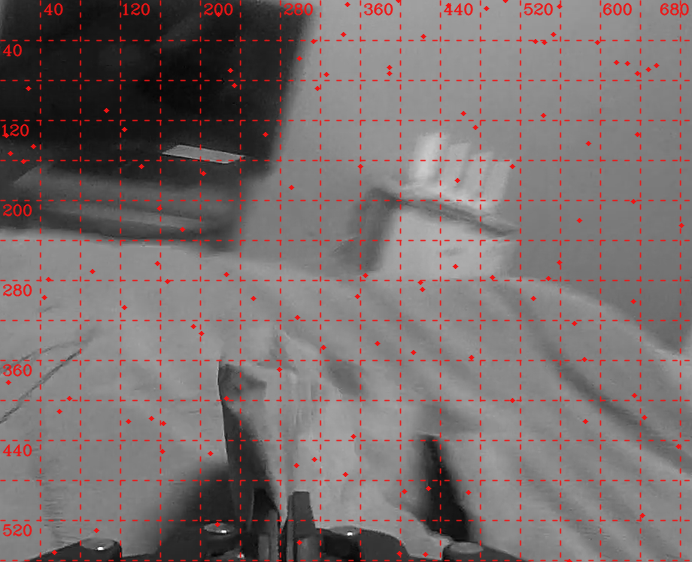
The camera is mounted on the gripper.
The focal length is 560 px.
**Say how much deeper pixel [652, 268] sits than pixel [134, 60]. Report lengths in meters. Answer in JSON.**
{"value_m": 0.76}

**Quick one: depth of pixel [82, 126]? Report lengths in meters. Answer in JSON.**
{"value_m": 1.29}

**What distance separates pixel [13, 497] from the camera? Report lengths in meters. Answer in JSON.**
{"value_m": 0.26}

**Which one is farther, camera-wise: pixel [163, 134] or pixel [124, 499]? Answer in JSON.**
{"value": "pixel [163, 134]"}

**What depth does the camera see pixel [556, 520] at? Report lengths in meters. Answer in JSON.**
{"value_m": 0.42}

